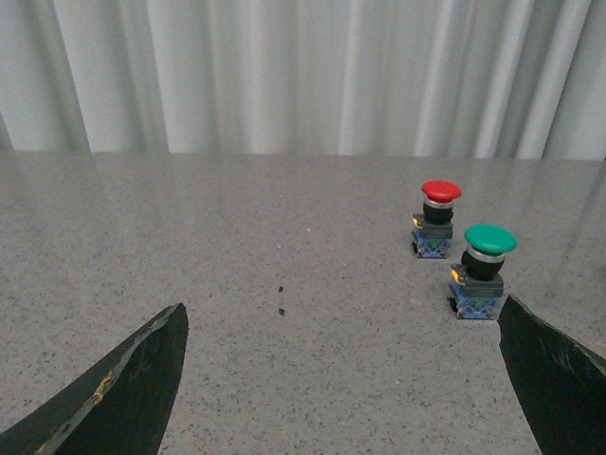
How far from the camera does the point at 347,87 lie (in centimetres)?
65.0

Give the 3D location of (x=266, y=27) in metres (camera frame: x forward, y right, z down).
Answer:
(0.615, -0.059, -0.335)

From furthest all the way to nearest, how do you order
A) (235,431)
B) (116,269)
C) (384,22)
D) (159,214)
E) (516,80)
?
(516,80) > (384,22) > (159,214) > (116,269) > (235,431)

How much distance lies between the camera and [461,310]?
31.9 cm

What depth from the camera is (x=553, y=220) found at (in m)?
0.483

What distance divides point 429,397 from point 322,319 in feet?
0.336

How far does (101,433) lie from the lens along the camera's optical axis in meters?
0.064

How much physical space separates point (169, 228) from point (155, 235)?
0.019 m

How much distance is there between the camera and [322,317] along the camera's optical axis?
32.3 cm

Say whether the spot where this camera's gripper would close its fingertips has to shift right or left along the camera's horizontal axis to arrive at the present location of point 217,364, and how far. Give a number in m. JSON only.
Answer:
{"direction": "left", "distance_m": 0.072}

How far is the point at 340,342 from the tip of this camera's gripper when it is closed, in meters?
0.206

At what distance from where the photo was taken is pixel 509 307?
0.097 m

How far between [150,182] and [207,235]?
0.687 ft

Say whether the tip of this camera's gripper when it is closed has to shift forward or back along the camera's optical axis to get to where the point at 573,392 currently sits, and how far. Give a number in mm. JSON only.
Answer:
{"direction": "back", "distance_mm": 27}

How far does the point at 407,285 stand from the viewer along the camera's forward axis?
0.361m

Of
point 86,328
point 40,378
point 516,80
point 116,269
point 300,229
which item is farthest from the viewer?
point 516,80

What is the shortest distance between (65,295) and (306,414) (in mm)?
251

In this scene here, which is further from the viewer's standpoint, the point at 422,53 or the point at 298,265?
the point at 422,53

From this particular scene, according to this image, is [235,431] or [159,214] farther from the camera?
[159,214]

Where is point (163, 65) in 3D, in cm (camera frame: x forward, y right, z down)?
(63.5, -23.6, -28.3)

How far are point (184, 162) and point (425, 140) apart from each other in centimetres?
44.0

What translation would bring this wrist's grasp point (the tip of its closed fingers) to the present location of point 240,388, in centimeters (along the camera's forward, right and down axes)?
(15.8, -5.2, 8.5)

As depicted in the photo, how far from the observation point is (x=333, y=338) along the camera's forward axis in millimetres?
301

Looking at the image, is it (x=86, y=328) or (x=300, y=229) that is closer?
(x=86, y=328)

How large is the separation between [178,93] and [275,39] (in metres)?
0.193

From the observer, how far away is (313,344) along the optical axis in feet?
0.969

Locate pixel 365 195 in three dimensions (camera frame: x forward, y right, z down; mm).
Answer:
(547, 91, -54)
